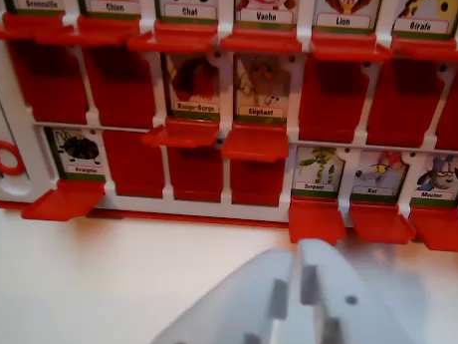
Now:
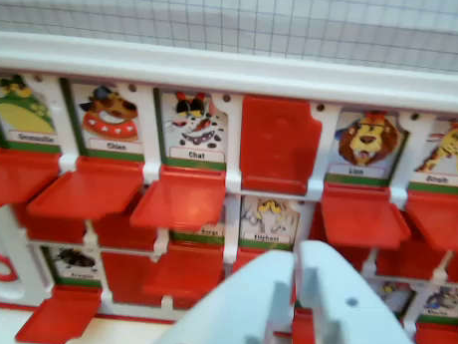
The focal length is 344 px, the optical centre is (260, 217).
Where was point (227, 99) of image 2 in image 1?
out of view
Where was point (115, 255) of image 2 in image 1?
[116, 134]
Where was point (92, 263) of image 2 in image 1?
[94, 154]
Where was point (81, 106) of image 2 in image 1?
out of view
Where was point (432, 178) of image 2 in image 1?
[416, 25]
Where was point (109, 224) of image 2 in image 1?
[109, 100]
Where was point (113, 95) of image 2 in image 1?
out of view
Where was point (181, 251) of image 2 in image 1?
[179, 126]
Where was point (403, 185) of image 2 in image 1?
[388, 29]
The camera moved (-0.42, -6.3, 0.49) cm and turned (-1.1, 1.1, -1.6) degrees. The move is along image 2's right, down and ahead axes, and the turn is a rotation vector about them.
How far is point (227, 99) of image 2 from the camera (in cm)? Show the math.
In image 1: out of view, so can't triangulate
Depth ≈ 11.6 cm
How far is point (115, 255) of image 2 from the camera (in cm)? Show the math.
In image 1: (116, 134)
Lens distortion: small
Corrected for the turn = (116, 134) rotated by (1.1, -1.1, 1.6) degrees = (110, 122)
Shift in y = 122 − 255 = -133 px
Pixels from centre = 122 − 217 = -95 px
Depth = (focal length × move down − pixels from centre × move ahead) ÷ shift = (344 × (-6.3) − (-95) × 0.49) ÷ (-133) = (-2167.2 − (-46.55)) ÷ (-133) = -2120.65 ÷ (-133) = 15.9 cm
